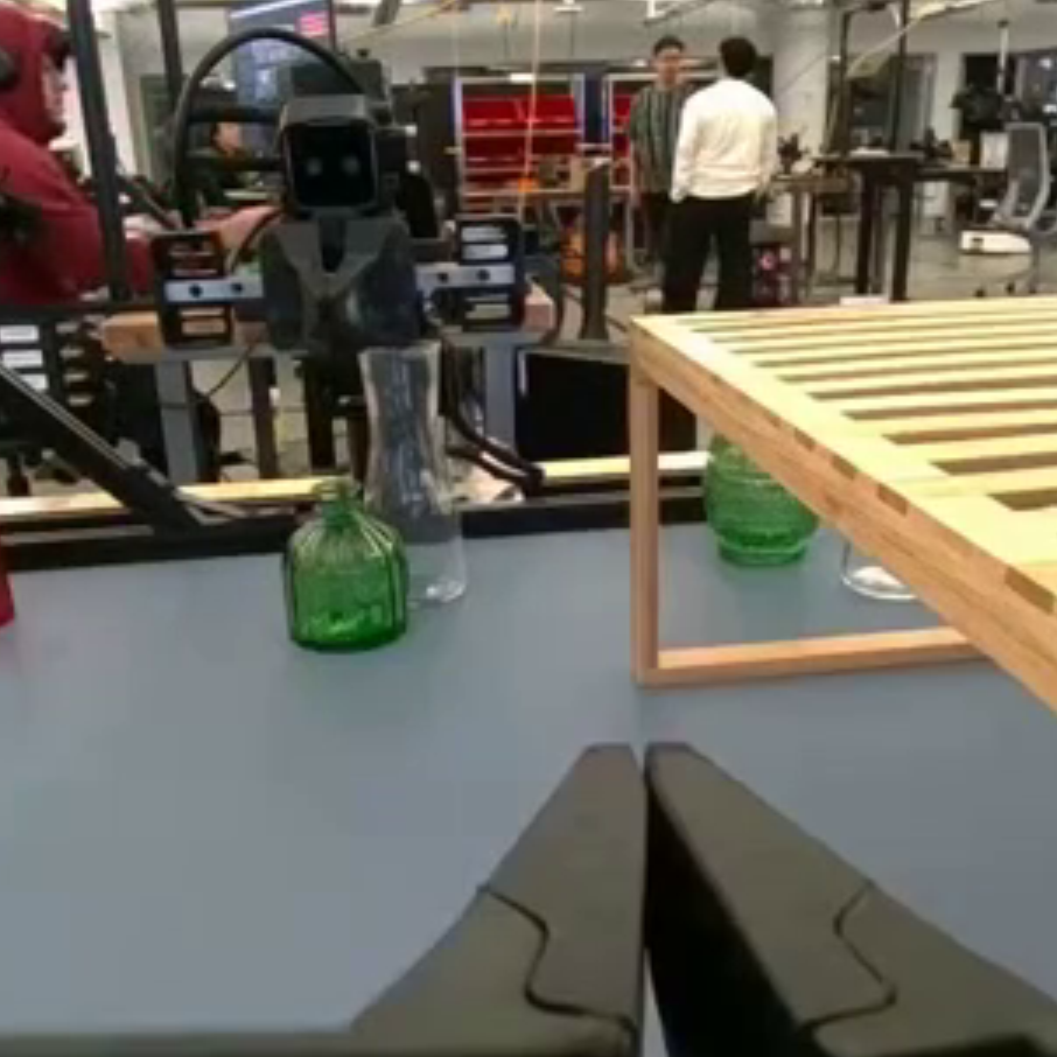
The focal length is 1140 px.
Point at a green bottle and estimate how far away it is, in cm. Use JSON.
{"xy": [344, 554], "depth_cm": 57.9}
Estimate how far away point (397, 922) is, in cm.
37.2
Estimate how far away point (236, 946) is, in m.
0.365
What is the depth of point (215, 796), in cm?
45.0
